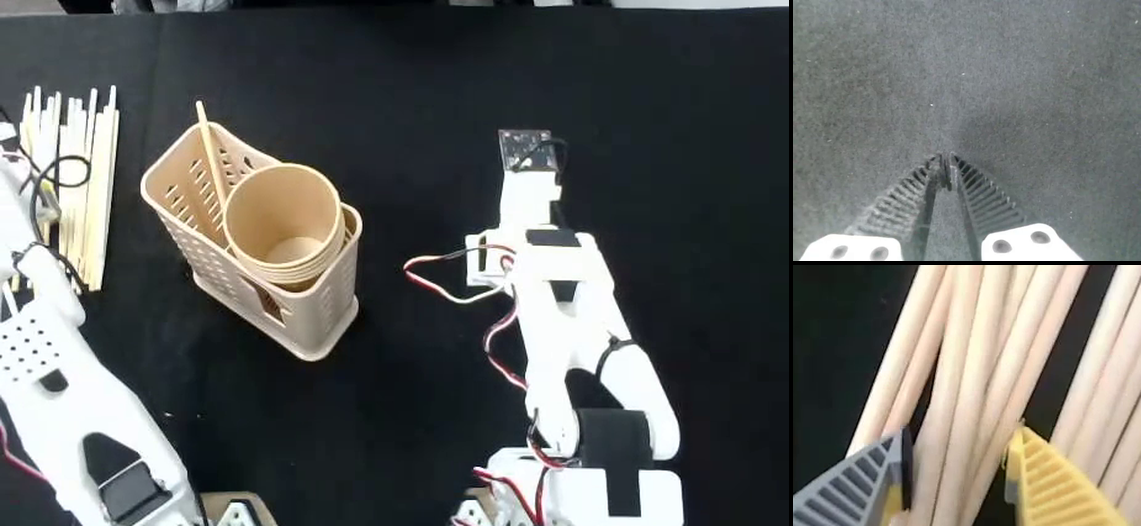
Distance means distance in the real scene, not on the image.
I'm wondering how far the point at (1124,281) is from the point at (1051,274). 0.6 inches
Depth estimate for the chopsticks at (1080,272), please. 4.5 inches
What is the direct line distance between the chopsticks at (1080,272) and the point at (1119,311)? 0.5 inches
Please report the distance between the lens and the point at (1119,311). 4.5 inches
Camera-to-point at (809,367) range? 4.7 inches
How far off is the point at (809,367) from the point at (1064,438)? 2.5 inches
So how far away from us is the point at (1087,419) in this picture? 4.8 inches
Tell me how far into the scene the point at (1025,298) sits, measured from the camera. 4.6 inches
